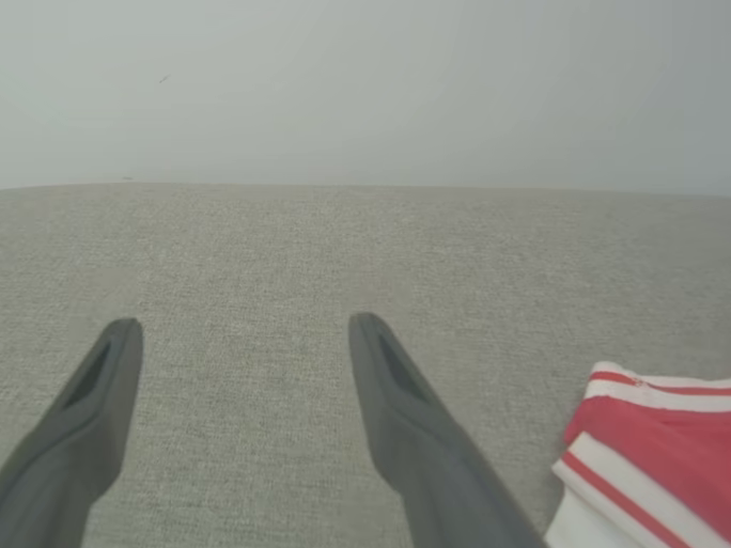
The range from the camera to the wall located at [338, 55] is 52.3 centimeters.
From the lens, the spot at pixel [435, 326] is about 25.4 centimeters away.
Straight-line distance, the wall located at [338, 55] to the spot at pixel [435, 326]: 36.4 centimeters.
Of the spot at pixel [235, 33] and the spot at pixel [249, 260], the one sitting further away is the spot at pixel [235, 33].
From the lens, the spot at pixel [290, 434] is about 19.7 centimeters away.
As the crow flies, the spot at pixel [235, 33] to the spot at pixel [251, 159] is 12.9 centimeters.
